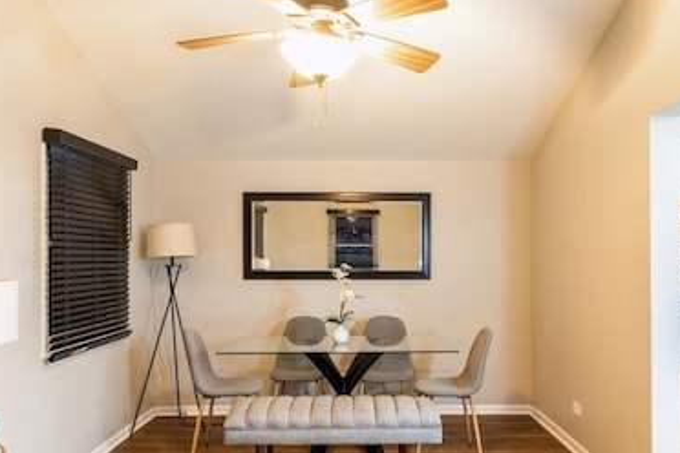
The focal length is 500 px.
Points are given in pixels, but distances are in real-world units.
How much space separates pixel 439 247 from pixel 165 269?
95.4 inches

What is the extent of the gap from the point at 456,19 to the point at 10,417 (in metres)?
3.25

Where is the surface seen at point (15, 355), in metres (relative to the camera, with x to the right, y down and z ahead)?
(-1.68, 0.68, 2.69)

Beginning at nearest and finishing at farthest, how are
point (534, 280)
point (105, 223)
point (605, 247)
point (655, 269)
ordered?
1. point (655, 269)
2. point (605, 247)
3. point (105, 223)
4. point (534, 280)

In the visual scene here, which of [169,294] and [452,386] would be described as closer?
[452,386]

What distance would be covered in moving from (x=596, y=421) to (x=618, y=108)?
192 cm

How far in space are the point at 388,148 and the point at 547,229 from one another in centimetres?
147

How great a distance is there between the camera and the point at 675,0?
2.37 metres

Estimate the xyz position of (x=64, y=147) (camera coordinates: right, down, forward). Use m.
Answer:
(-1.61, -0.46, 3.11)

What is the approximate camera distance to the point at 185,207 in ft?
15.0

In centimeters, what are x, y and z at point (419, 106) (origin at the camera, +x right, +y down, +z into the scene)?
(61, -88, 379)

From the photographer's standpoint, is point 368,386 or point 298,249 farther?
point 298,249

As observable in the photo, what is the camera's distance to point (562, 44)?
124 inches

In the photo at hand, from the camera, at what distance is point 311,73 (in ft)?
6.75

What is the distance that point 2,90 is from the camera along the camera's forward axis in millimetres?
2672

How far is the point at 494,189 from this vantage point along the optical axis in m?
4.43

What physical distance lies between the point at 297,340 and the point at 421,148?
6.30 ft

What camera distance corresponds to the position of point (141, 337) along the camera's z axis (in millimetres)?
4237

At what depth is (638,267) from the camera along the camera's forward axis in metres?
2.60

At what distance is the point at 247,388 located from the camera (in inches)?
140

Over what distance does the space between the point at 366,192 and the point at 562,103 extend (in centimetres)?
172

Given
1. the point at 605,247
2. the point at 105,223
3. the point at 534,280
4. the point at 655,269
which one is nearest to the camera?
the point at 655,269

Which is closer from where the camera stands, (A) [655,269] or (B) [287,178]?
(A) [655,269]
